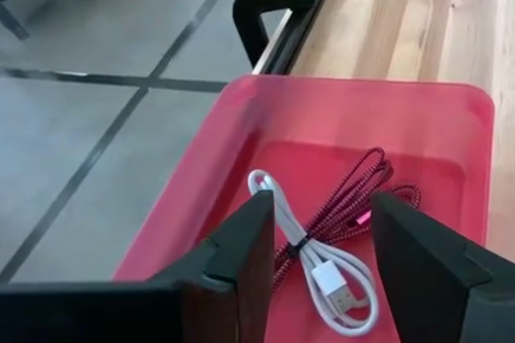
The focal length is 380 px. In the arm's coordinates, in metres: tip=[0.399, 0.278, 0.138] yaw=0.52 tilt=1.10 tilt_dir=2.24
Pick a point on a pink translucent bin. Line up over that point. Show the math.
Pink translucent bin: at (293, 127)
Where the gripper would land: (387, 341)
Gap right in the image: about -0.050 m
Gap up in the image: about 0.161 m
Image right, in the arm's axes = (cos(yaw), sin(yaw)) = (cos(0.52), sin(0.52)) = (0.868, 0.497)
Image up, in the arm's axes = (-sin(yaw), cos(yaw)) = (-0.497, 0.868)
Move = gap right * image right + gap up * image up = -0.050 * (0.868, 0.497) + 0.161 * (-0.497, 0.868) = (-0.123, 0.115) m
Goal = tip + move = (0.399, 0.278) + (-0.123, 0.115) = (0.276, 0.393) m
Length of the move = sqrt((-0.123)^2 + 0.115^2) = 0.168 m
Lined up to begin with (within 0.02 m)? 0.168 >= 0.02, so no
